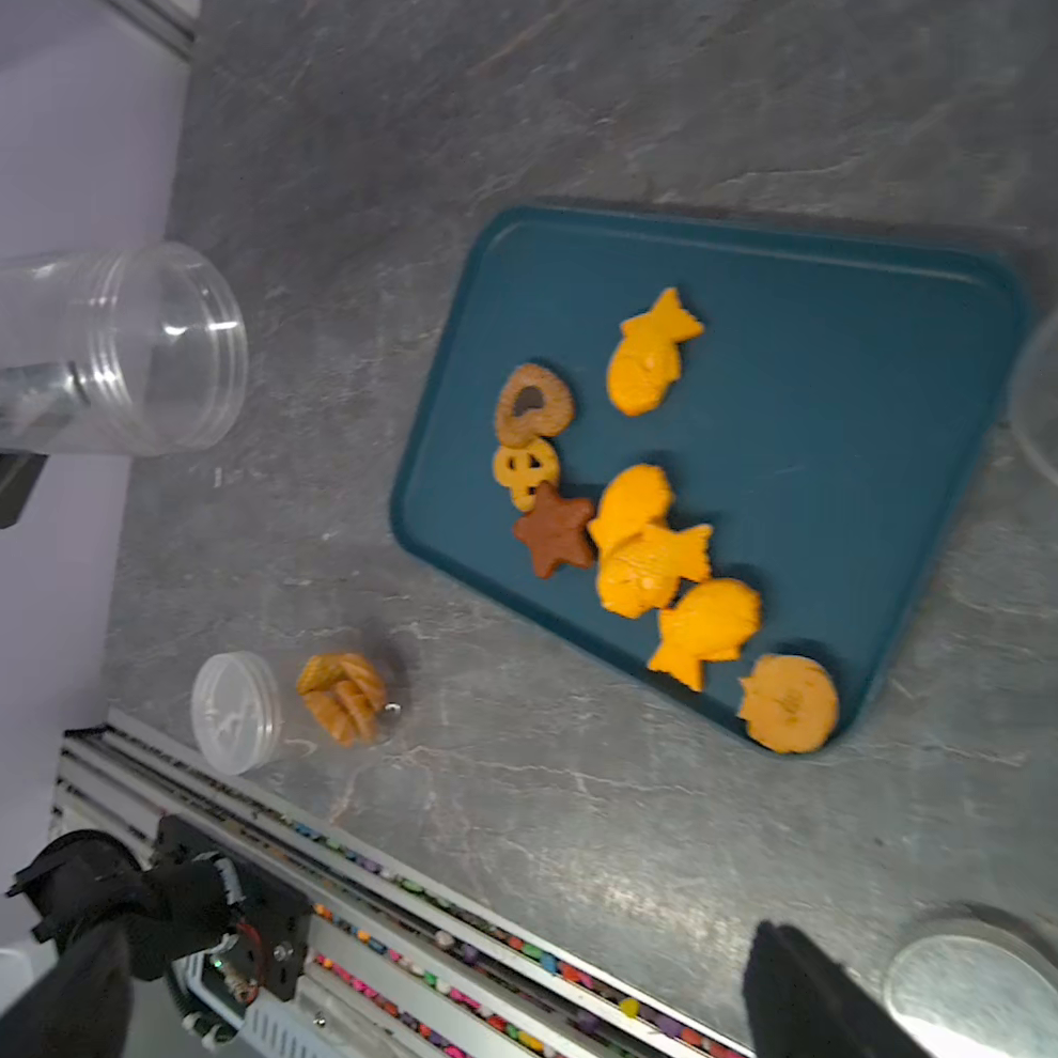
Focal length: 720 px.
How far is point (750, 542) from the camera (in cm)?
35.7
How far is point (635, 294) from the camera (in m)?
0.41
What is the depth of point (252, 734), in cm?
39.9
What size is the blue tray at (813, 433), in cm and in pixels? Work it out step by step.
Actual size: about 31.1 cm
Edge pixels: (438, 348), (948, 525)
Apparent size = sqrt((948 - 438)^2 + (525 - 348)^2) = 540 px
